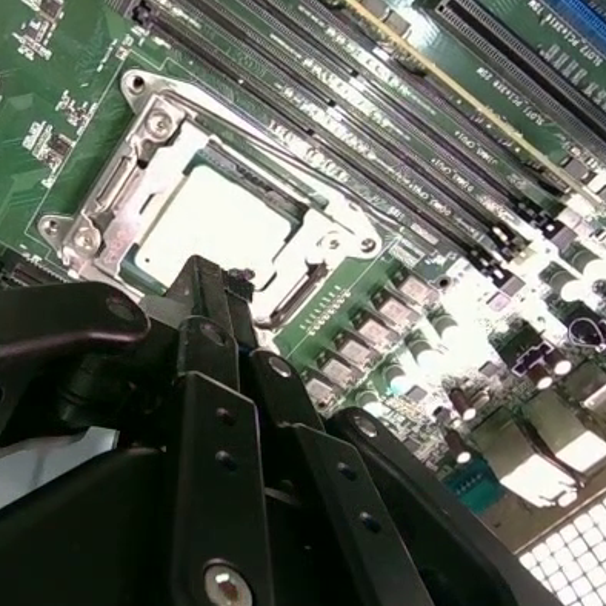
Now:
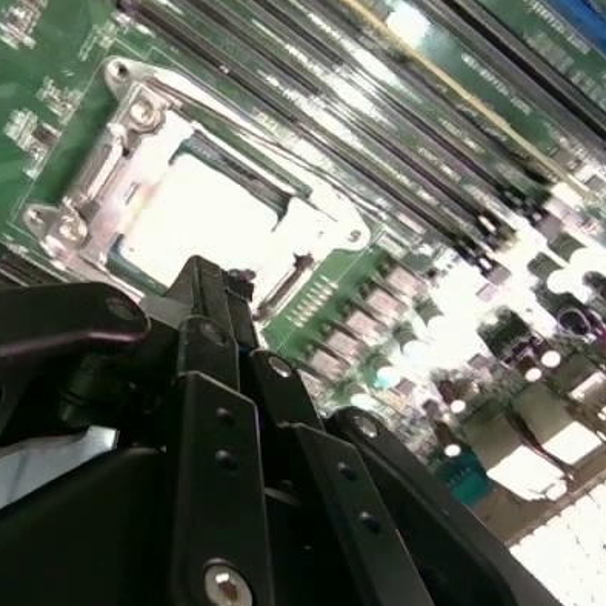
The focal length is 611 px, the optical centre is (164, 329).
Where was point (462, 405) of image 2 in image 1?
[472, 412]
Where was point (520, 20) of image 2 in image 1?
[534, 33]
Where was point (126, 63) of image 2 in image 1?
[144, 76]
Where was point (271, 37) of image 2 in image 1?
[287, 50]
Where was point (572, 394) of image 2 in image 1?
[584, 403]
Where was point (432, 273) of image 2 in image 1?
[444, 281]
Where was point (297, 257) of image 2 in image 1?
[310, 266]
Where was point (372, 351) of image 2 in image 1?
[384, 359]
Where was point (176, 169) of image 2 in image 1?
[191, 180]
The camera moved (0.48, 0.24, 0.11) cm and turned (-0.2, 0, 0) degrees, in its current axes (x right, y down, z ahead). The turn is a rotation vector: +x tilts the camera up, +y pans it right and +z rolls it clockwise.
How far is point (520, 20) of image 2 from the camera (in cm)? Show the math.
Match in image 1: (534, 33)
Lens distortion: small
Corrected for the turn = (534, 33) rotated by (0.2, 0, 0) degrees = (535, 30)
Disparity in x = 535 - 520 = 15 px
Pixels from centre = 535 - 164 = 371 px
Depth = (focal length × move right - pixels from centre × move ahead) / disparity = (611 × 0.48 - 371 × 0.11) / 15 = (293.28 - 40.81) / 15 = 252.47 / 15 = 16.8 cm
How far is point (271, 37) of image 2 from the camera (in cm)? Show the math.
Match in image 1: (287, 50)
Lens distortion: small
Corrected for the turn = (287, 50) rotated by (0.2, 0, 0) degrees = (287, 47)
Disparity in x = 287 - 271 = 16 px
Pixels from centre = 287 - 164 = 123 px
Depth = (focal length × move right - pixels from centre × move ahead) / disparity = (611 × 0.48 - 123 × 0.11) / 16 = (293.28 - 13.53) / 16 = 279.75 / 16 = 17.5 cm
